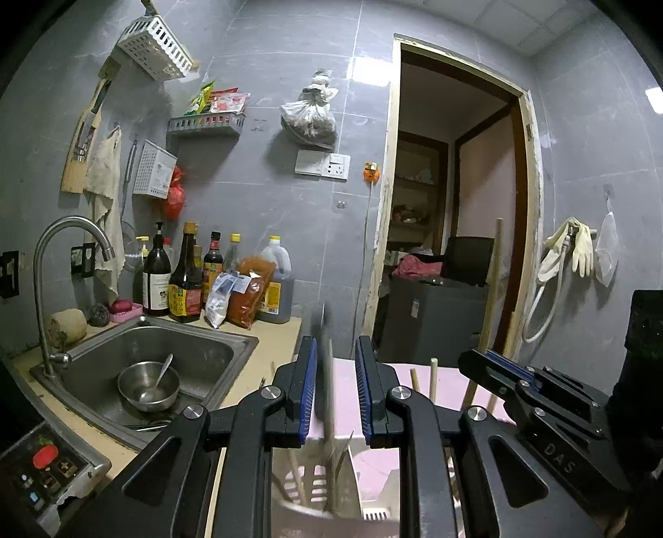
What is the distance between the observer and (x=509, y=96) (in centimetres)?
81.8

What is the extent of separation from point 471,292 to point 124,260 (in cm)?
148.0

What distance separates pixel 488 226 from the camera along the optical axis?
4.563 ft

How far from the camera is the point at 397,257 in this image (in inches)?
79.62

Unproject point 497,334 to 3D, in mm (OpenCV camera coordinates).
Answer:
(788, 266, 1012)

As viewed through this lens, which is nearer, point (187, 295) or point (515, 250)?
point (187, 295)

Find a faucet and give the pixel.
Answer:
(39, 283)

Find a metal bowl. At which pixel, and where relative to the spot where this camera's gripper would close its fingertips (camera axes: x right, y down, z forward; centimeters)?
(146, 383), offset (-45.0, 21.9, 32.5)

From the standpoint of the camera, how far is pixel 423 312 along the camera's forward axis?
3.982 feet

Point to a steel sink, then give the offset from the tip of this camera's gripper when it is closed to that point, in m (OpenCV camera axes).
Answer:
[199,343], offset (-0.322, 0.121, 0.409)

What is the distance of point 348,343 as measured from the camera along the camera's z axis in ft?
2.778

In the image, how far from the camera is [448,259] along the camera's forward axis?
167.3cm

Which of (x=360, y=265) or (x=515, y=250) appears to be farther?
(x=515, y=250)

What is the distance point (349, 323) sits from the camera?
836 millimetres

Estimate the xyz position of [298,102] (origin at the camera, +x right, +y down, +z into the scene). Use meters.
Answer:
(-0.106, -0.554, 0.651)

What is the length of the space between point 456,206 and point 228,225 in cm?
178.5

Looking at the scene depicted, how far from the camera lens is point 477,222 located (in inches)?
60.71

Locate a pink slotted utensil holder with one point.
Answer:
(315, 484)

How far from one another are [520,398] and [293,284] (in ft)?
2.265

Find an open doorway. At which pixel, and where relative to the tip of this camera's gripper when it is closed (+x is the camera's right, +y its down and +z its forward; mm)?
(456, 227), offset (998, -450, 1735)

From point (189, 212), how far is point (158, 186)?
0.184 metres

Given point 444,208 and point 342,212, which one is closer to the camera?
point 342,212

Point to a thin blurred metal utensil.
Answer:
(327, 393)
